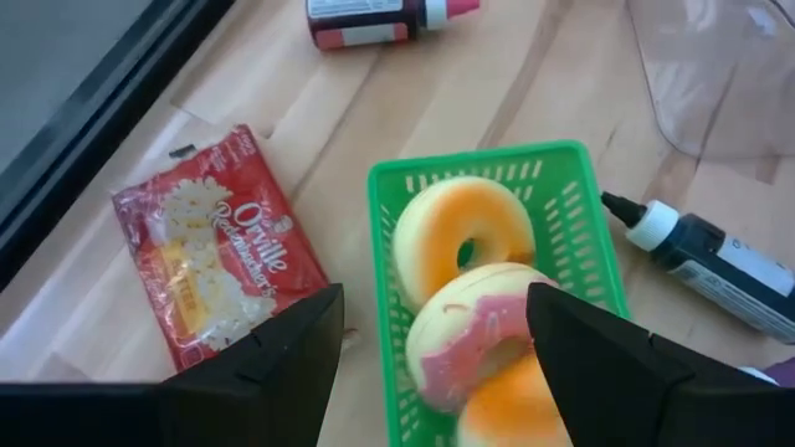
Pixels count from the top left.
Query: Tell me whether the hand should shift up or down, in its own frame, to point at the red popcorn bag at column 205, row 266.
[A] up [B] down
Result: B
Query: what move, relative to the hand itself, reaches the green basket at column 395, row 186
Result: left: 0.5 inches, up: 0.2 inches, forward: 4.1 inches
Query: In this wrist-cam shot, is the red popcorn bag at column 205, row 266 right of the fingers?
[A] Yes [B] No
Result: B
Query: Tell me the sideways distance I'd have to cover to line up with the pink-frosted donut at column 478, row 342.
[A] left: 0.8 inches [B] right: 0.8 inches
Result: B
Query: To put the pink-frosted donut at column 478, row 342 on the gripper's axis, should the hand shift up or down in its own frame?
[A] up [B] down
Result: B
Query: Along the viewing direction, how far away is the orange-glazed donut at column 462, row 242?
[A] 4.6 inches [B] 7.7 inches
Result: B
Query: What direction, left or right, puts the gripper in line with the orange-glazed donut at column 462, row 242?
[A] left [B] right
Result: B
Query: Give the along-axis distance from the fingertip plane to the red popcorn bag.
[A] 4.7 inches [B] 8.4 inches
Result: A
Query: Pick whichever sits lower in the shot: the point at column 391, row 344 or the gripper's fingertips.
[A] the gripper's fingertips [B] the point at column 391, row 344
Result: B
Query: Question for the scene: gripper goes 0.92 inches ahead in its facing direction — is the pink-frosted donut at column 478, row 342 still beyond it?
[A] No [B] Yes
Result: B
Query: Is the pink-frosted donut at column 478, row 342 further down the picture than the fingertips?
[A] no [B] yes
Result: B
